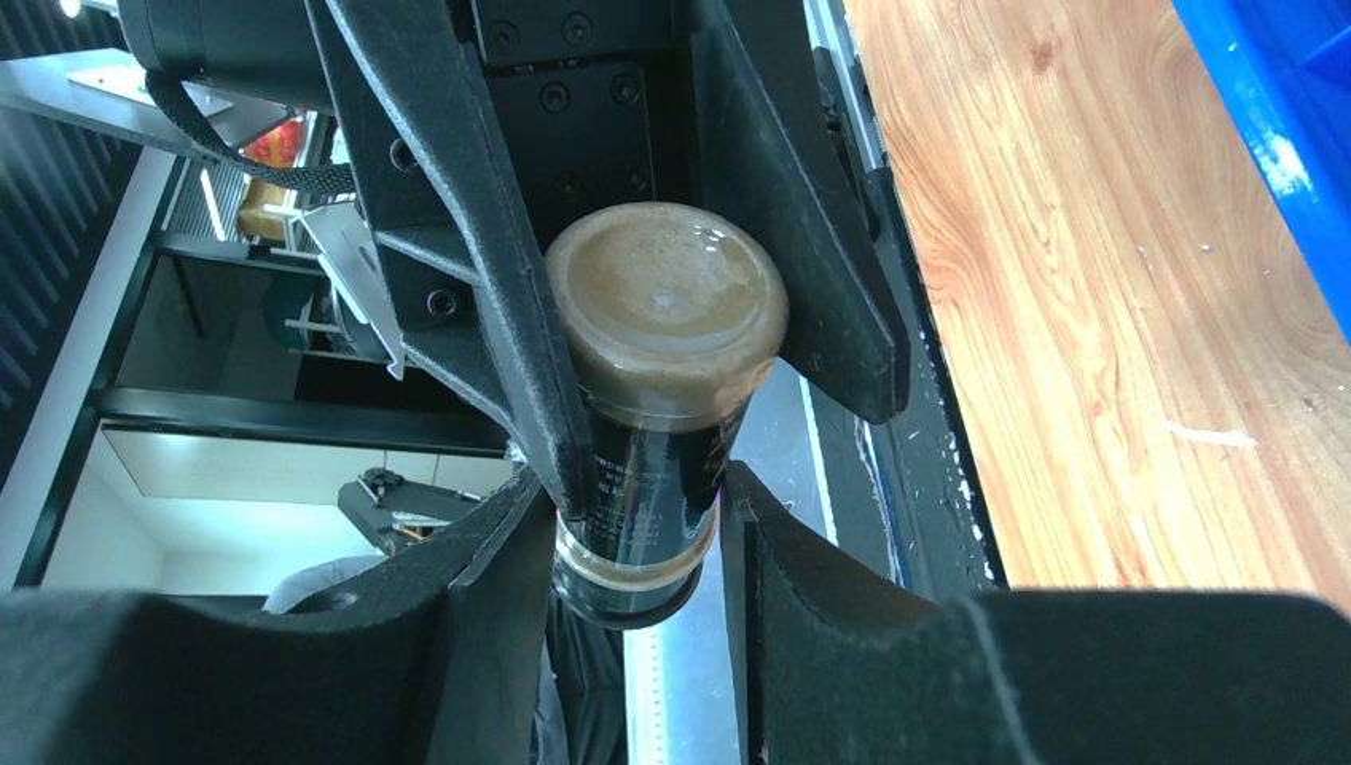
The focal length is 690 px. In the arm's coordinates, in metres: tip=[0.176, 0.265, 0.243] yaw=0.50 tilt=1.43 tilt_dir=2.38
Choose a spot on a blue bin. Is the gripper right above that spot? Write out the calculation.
Blue bin: at (1273, 43)
Going straight down, the gripper lands at: (1251, 535)
Offset right in the picture ≈ 0.076 m
Offset up in the picture ≈ 0.118 m
Picture right, in the arm's axes = (cos(yaw), sin(yaw)) = (cos(0.50), sin(0.50)) = (0.878, 0.479)
Picture up, in the arm's axes = (-sin(yaw), cos(yaw)) = (-0.479, 0.878)
Move = offset right * picture right + offset up * picture up = 0.076 * (0.878, 0.479) + 0.118 * (-0.479, 0.878) = (0.010, 0.140) m
New position = tip + move = (0.176, 0.265) + (0.010, 0.140) = (0.186, 0.405) m
Distance to move = sqrt(0.010^2 + 0.140^2) = 0.140 m
Lined up (within 0.02 m)? 0.140 >= 0.02, so no
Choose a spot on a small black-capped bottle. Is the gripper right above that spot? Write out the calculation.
Small black-capped bottle: at (668, 286)
Going straight down, the gripper lands at: (1251, 535)
Offset right in the picture ≈ 0.056 m (measured parallel to the ground, though from here the point appears left of the landing spot)
Offset up in the picture ≈ 0.013 m
Picture right, in the arm's axes = (cos(yaw), sin(yaw)) = (cos(0.50), sin(0.50)) = (0.878, 0.479)
Picture up, in the arm's axes = (-sin(yaw), cos(yaw)) = (-0.479, 0.878)
Move = offset right * picture right + offset up * picture up = 0.056 * (0.878, 0.479) + 0.013 * (-0.479, 0.878) = (0.043, 0.038) m
New position = tip + move = (0.176, 0.265) + (0.043, 0.038) = (0.219, 0.303) m
Distance to move = sqrt(0.043^2 + 0.038^2) = 0.057 m
Lined up (within 0.02 m)? 0.057 >= 0.02, so no
